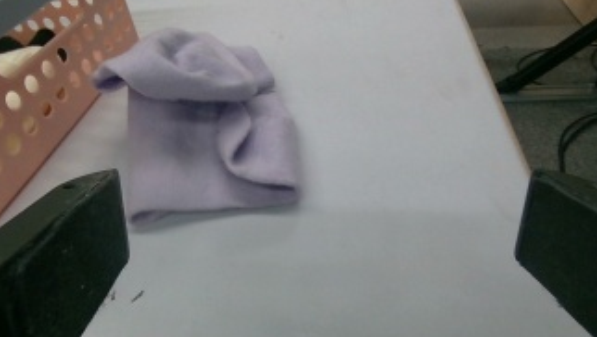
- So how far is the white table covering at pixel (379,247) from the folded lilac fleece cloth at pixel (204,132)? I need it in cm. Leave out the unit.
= 10.1
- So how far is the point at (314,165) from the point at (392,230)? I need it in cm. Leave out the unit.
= 4.9
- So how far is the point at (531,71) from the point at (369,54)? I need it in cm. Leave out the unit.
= 116.6
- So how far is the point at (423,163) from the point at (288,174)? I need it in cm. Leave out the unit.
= 5.9
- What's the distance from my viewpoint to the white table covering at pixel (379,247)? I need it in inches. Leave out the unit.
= 5.9
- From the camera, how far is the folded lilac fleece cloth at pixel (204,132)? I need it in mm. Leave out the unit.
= 197
